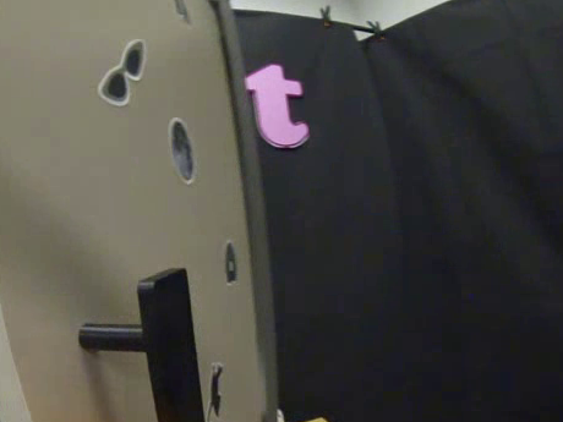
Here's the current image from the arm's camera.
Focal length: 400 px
(1) Depth of pixel (307, 283) from the viewer? I need it in centimeters. Round it. Answer in a sentence.
Solution: Looking through the camera, pixel (307, 283) is about 96 cm away.
(2) Depth to pixel (284, 190), please. I need it in centimeters. Round it. Answer in a sentence.
Solution: Along the camera's viewing axis, pixel (284, 190) is 97 cm out.
(3) Tell me the distance between the camera and pixel (279, 89). I need it in centimeters. Round it. Answer in a sentence.
Solution: The range from the camera to pixel (279, 89) is 100 cm.
